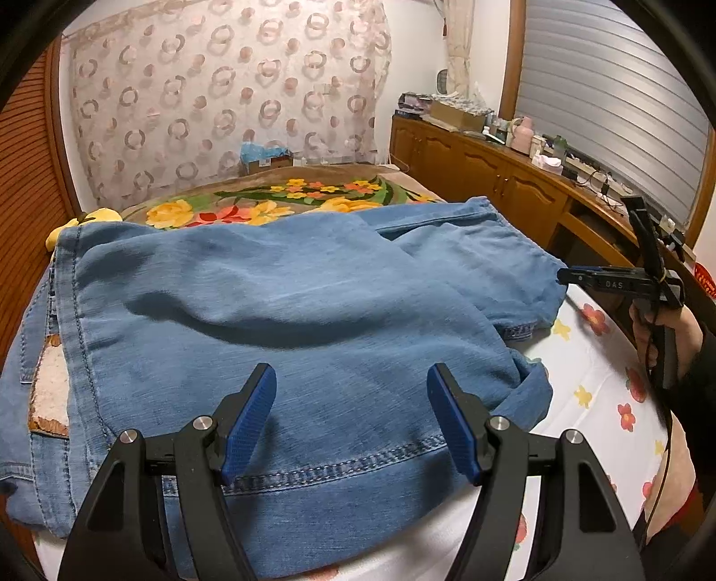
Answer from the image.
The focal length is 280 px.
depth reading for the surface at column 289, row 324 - 16 centimeters
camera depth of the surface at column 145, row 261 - 15 centimeters
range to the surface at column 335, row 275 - 20 centimeters
